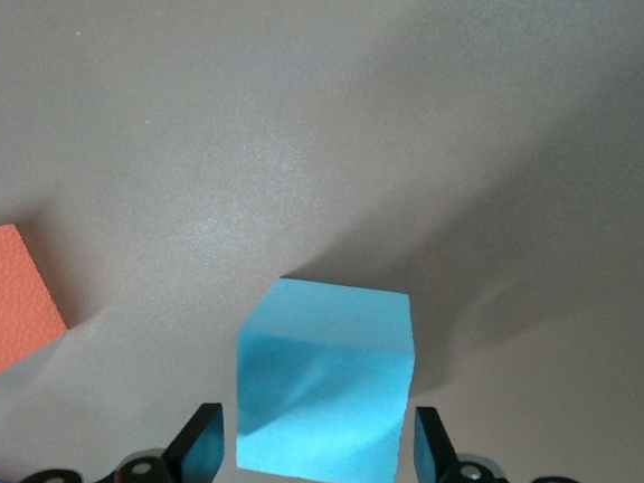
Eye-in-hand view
what is distance of the sky-blue block at (325,351) to the camera
Measure in cm. -> Around 14.6 centimeters.
For the next grasp on the orange block at (22,319), shift left or shift right? -> Left.
For the sky-blue block at (325,351), what's the left/right correction for the gripper in cm? -> 0.4 centimeters right.
What's the depth of the orange block at (22,319) in this frame in cm? -> Around 20.1 centimeters.
